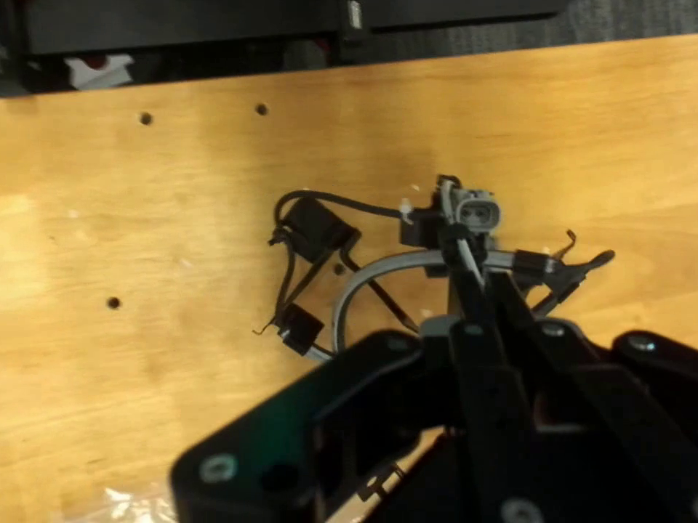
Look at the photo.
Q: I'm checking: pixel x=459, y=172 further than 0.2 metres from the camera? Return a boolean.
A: true
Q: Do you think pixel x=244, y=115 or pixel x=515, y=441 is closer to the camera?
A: pixel x=515, y=441
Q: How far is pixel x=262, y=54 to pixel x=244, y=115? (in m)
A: 0.05
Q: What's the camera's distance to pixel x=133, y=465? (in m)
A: 0.40
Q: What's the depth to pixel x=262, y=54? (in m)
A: 0.43
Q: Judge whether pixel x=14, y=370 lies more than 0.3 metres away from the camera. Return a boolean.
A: true
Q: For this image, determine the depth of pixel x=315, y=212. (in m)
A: 0.42
